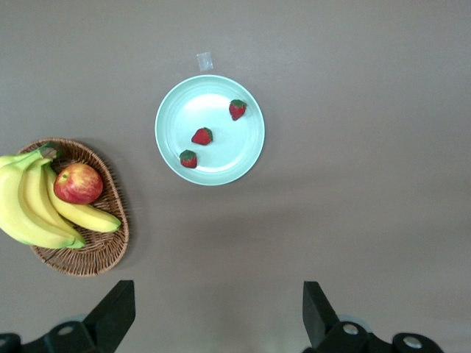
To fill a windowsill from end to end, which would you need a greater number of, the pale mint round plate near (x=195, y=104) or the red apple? the red apple
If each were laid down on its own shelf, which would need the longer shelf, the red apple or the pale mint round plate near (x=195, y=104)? the pale mint round plate
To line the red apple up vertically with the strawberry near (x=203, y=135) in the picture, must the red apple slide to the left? no
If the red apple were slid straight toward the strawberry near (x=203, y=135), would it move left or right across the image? right
